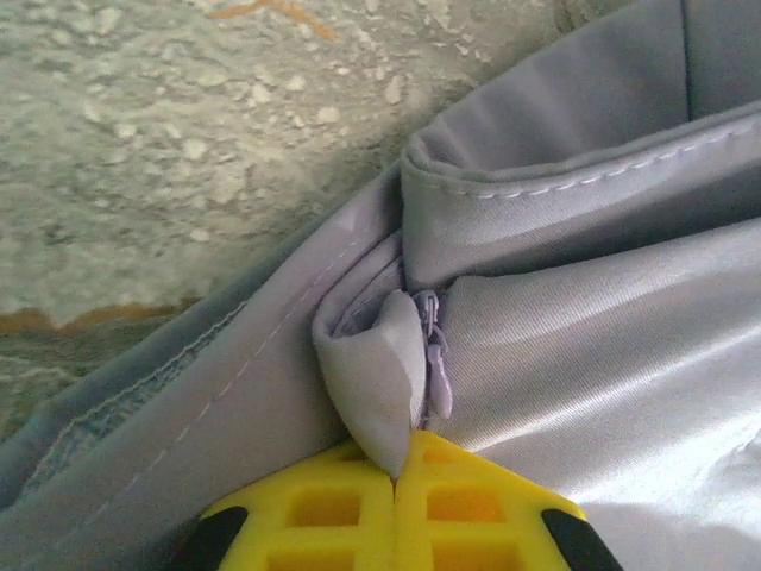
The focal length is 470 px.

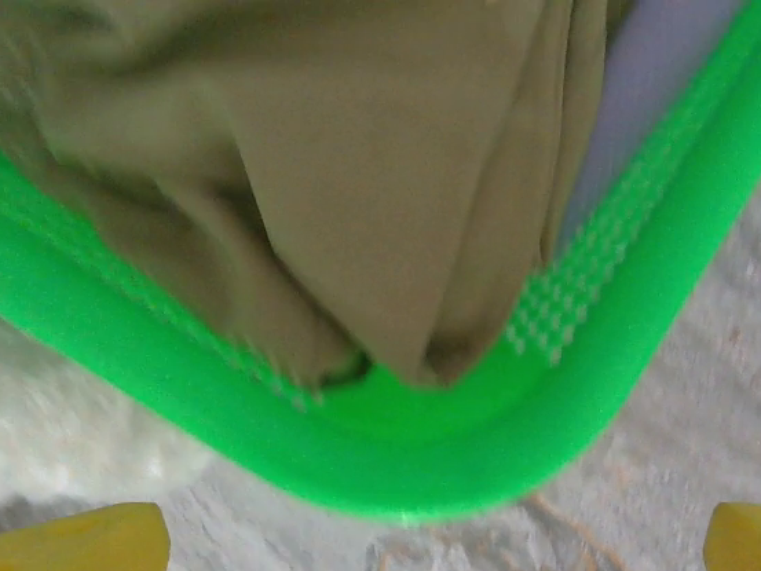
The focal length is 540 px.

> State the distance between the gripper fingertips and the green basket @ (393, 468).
~48 mm
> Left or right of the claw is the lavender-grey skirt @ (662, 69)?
right
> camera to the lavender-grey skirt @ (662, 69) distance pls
~173 mm
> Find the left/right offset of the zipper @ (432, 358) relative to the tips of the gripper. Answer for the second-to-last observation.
right 7 mm
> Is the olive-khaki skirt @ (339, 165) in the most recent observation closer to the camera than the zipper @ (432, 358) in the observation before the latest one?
no
